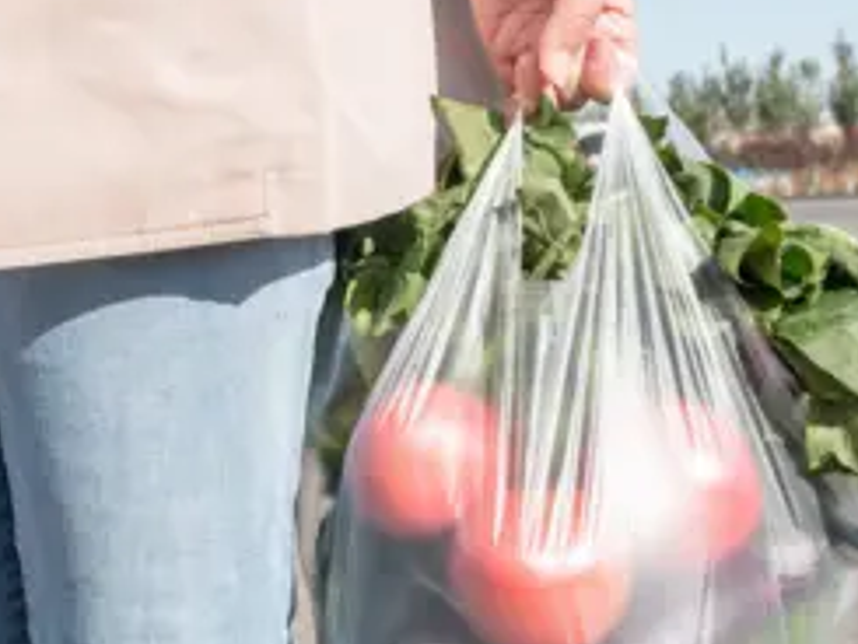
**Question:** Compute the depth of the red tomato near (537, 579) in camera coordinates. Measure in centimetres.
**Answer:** 119.9 cm

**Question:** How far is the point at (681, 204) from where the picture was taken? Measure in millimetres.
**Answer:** 1307 mm

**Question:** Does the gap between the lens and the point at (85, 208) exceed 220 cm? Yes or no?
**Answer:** no

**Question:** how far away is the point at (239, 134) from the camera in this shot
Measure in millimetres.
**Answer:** 1092 mm

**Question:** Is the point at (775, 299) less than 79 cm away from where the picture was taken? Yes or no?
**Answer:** no

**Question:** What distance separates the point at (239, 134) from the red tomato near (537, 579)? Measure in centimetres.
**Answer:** 24.0 cm

